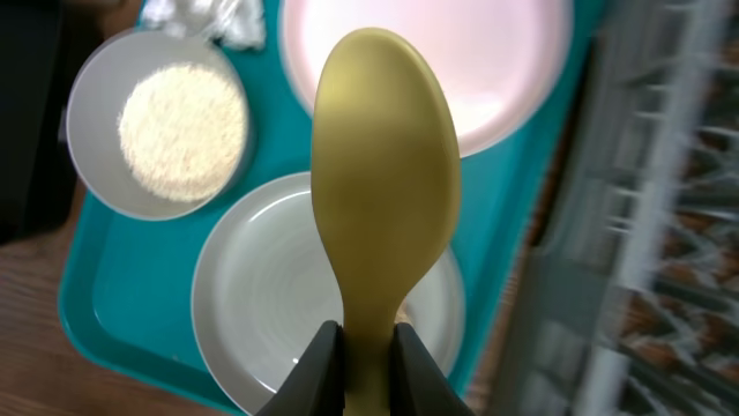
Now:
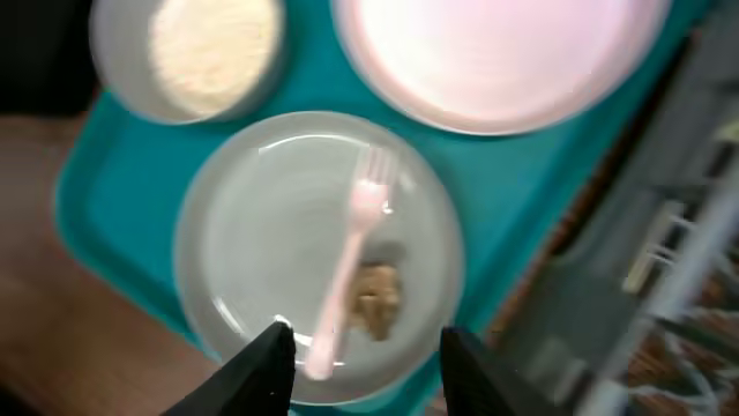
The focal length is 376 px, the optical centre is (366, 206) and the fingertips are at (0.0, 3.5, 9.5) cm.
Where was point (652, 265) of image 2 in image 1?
[614, 235]
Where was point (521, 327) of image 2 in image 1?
[520, 317]
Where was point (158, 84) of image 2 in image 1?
[137, 181]
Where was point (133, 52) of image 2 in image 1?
[106, 157]
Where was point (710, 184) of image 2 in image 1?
[637, 172]
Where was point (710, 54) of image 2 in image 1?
[614, 54]
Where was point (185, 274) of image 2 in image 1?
[208, 351]
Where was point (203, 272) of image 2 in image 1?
[225, 344]
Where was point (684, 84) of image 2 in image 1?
[601, 81]
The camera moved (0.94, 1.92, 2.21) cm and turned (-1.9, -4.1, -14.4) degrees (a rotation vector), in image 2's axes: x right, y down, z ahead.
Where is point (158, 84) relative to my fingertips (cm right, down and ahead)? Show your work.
Match in image 1: (137, 181)
Lens distortion: small
Corrected for the turn = (137, 181) rotated by (1.9, 4.1, 14.4) degrees = (185, 119)
Disparity in y = 119 - 84 = 35 px
Pixels from centre = 119 - 206 = -87 px
Depth = (focal length * move down - pixels from centre * move ahead) / disparity = (376 * 1.92 - (-87) * 2.21) / 35 = (721.92 - (-192.27)) / 35 = 914.19 / 35 = 26.1 cm
Right of the camera ~ -14.6 cm
Down from the camera ~ -8.5 cm
Offset = (right, down, depth) - fingertips = (-14.6, -8.5, 26.1) - (0.0, 3.5, 9.5) = (-14.6, -12.0, 16.6) cm
Between the fingers? no
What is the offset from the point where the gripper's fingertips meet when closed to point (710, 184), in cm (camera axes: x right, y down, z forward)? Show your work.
Match in image 1: (637, 172)
Lens distortion: small
Corrected for the turn = (637, 172) rotated by (1.9, 4.1, 14.4) degrees = (682, 233)
Disparity in y = 233 - 184 = 49 px
Pixels from centre = 233 - 206 = 27 px
Depth = (focal length * move down - pixels from centre * move ahead) / disparity = (376 * 1.92 - 27 * 2.21) / 49 = (721.92 - 59.67) / 49 = 662.25 / 49 = 13.5 cm
Right of the camera = (x - centre x) * depth / focal length = (710 - 366) * 13.5 / 376 = 12.4 cm
Down from the camera = (y - centre y) * depth / focal length = (184 - 206) * 13.5 / 376 = -0.8 cm
Offset = (right, down, depth) - fingertips = (12.4, -0.8, 13.5) - (0.0, 3.5, 9.5) = (12.4, -4.3, 4.0) cm
Between the fingers? no
